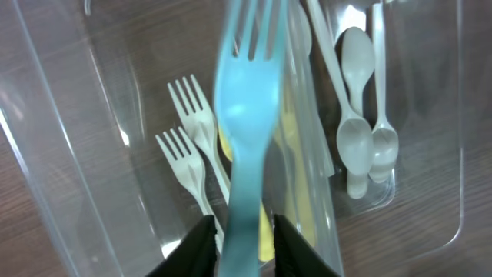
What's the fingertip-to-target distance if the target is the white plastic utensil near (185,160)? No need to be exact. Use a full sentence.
Right now, the white plastic utensil near (185,160) is 5 inches from the gripper tips.
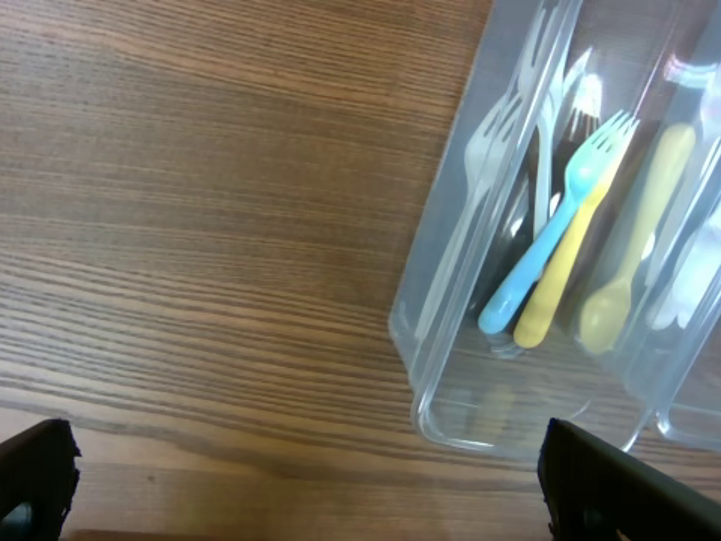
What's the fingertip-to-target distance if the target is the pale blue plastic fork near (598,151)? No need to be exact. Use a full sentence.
Right now, the pale blue plastic fork near (598,151) is 12 inches from the gripper tips.
